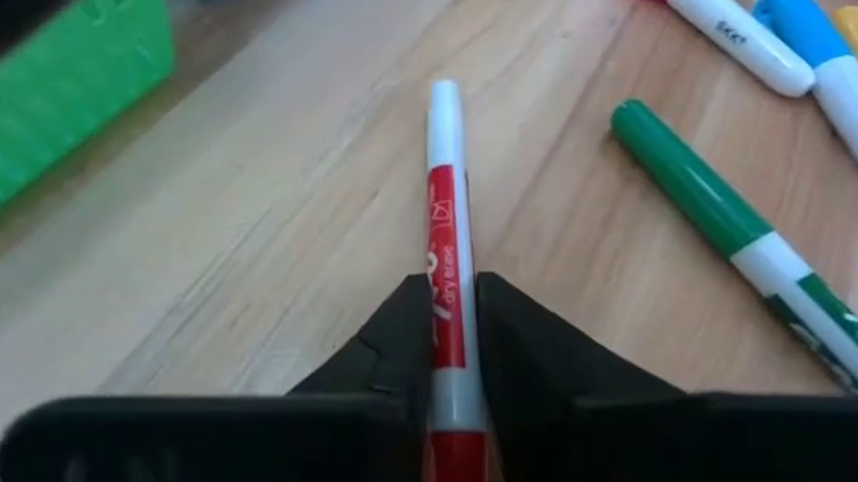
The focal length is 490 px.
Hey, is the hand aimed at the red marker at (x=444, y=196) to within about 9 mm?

No

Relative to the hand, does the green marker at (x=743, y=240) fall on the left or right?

Right

